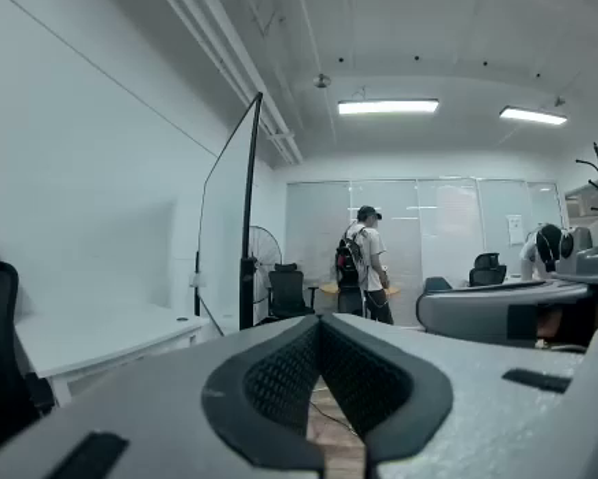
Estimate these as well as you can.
### I want to know how far the spot at pixel 293,262 is from the camera. (Unit: m) Leave out the unit.
3.47

### Pick the nearer of the spot at pixel 418,117 and the spot at pixel 127,286.
spot at pixel 127,286

### How far is the spot at pixel 401,188 from where the picture was taken? (Unit: m) Leave out the unit.
3.13

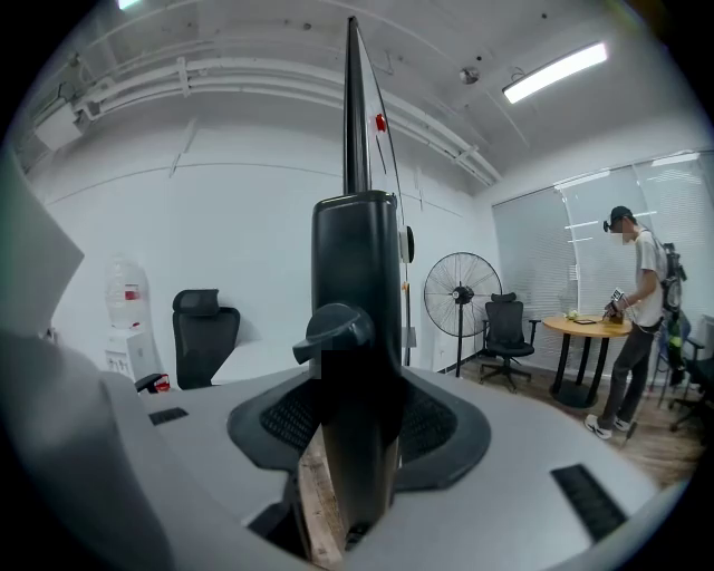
### I want to know how far the spot at pixel 512,245 is from the camera. (Unit: m) Leave out the unit.
1.94

### Pick the nearer of the spot at pixel 480,245 and the spot at pixel 252,282.
spot at pixel 252,282

### How far is the spot at pixel 431,363 from where the picture was taken? (Unit: m) Leave out the unit.
1.78

